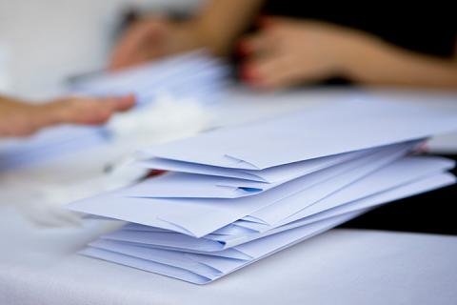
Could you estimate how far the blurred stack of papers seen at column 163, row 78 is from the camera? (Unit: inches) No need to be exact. 38
